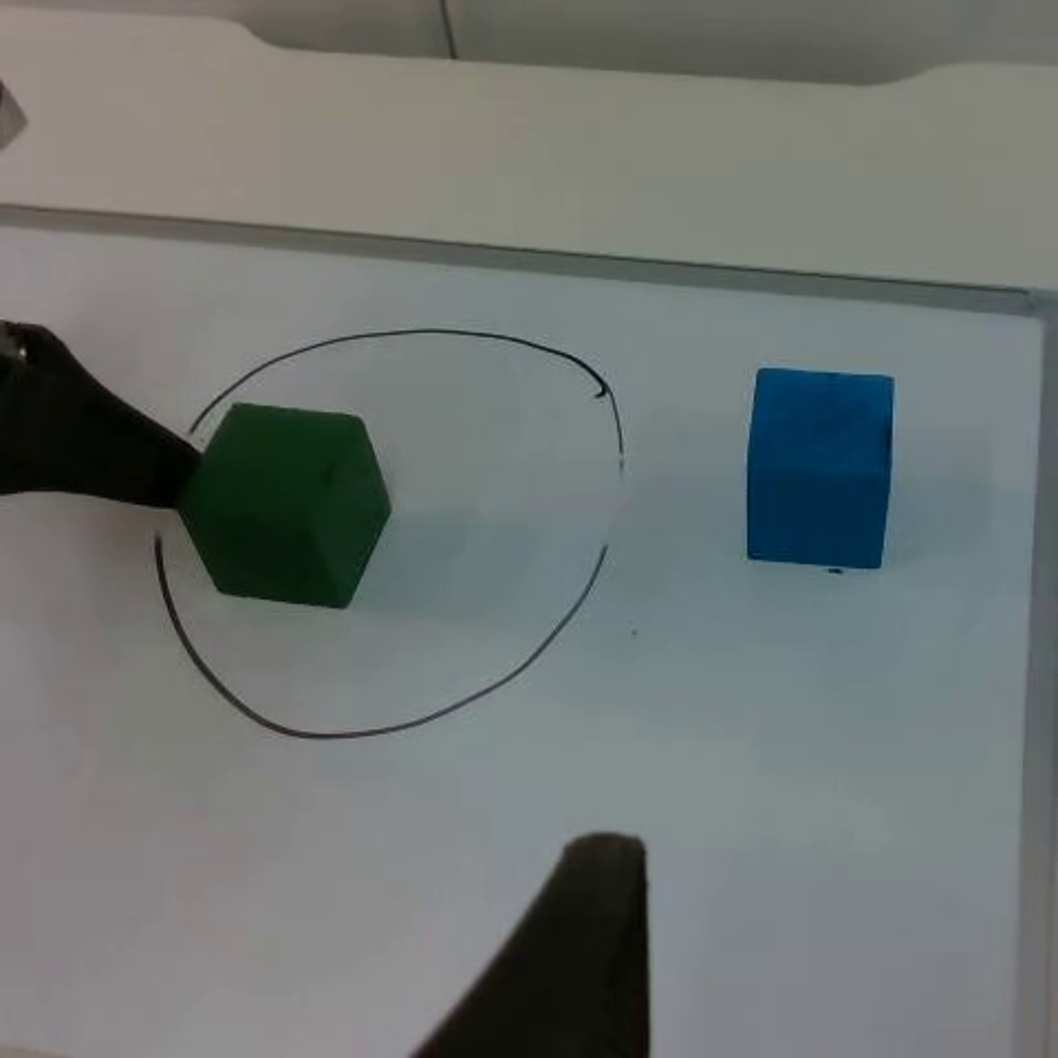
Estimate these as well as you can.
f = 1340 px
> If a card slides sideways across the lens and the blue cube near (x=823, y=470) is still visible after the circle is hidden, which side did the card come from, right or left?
Left.
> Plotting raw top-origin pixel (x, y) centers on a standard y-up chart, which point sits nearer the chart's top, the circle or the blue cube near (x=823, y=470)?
The circle.
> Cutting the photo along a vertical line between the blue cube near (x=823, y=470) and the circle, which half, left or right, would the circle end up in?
Left.
